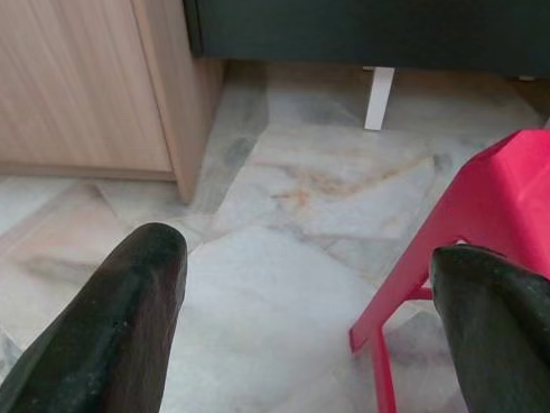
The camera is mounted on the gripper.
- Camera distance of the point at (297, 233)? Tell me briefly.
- 856 millimeters, roughly.
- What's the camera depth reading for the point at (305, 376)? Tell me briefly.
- 680 millimeters or so.
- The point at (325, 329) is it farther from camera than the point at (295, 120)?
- Nope.
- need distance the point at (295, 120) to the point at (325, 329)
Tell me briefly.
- approx 529 millimeters
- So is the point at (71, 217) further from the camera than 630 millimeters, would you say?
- Yep.
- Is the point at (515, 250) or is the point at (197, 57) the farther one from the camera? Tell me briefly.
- I'd go with the point at (197, 57).
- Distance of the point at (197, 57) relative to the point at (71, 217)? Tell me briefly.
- I get 388 millimeters.
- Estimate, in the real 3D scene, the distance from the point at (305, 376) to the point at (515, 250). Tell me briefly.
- 457 millimeters
